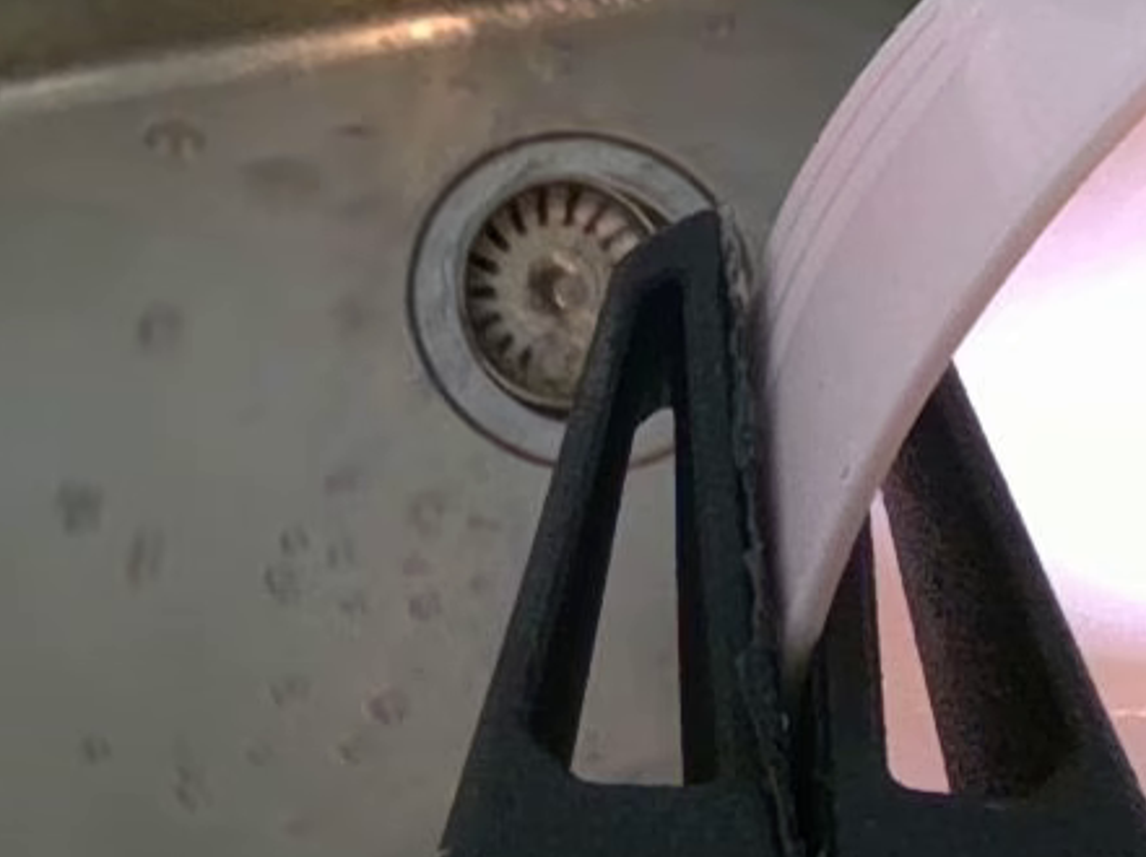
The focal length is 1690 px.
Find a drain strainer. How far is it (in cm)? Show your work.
Pixel: (552, 209)
Edges: (450, 401), (612, 138)
Span in pixels = √((612 - 450)² + (401 - 138)²) = 309 px
Actual span ≈ 10.8 cm
Distance = focal length × actual span / span in pixels = 1690 × 10.8 / 309 = 59.1 cm
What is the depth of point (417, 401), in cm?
54.4
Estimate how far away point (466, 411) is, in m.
0.545
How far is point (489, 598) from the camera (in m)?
0.534
